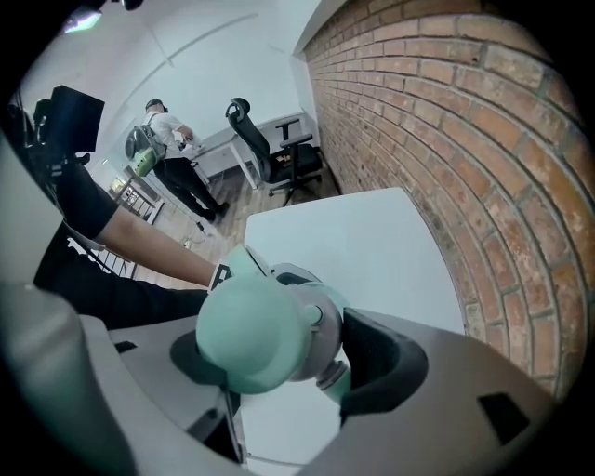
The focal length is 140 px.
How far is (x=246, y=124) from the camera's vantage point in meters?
0.931

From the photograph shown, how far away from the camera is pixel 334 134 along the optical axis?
41.75 inches

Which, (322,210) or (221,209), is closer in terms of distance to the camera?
(322,210)

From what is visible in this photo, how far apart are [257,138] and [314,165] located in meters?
0.558

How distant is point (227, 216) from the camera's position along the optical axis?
1723mm

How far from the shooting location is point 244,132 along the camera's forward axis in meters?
0.833

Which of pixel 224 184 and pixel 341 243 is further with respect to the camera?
pixel 224 184

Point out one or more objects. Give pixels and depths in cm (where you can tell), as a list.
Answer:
- person (172, 158)
- office chair (256, 138): 100.0 cm

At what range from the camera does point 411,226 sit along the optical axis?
35.3cm

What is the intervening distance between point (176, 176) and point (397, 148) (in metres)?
1.768

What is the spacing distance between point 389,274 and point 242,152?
96.82 inches

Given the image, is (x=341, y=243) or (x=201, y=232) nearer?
(x=341, y=243)

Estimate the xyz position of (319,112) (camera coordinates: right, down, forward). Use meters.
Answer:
(0.298, -1.543, 1.298)

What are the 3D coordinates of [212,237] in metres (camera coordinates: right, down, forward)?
(-1.018, -0.054, 1.601)

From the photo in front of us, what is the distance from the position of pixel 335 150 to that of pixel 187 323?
1.534 meters

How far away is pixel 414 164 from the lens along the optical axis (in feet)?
1.082

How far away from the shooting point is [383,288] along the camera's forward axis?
0.989ft

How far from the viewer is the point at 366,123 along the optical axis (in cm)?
51.1
